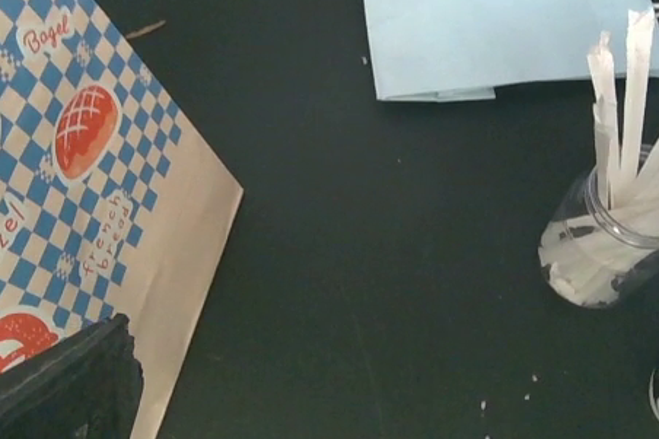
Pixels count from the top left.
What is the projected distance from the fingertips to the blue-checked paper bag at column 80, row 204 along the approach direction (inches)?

About 6.7 in.

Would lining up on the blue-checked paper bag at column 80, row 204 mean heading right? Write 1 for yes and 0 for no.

0

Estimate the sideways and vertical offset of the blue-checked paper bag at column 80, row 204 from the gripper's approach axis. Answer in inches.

Left: 6.2 in, down: 3.0 in.

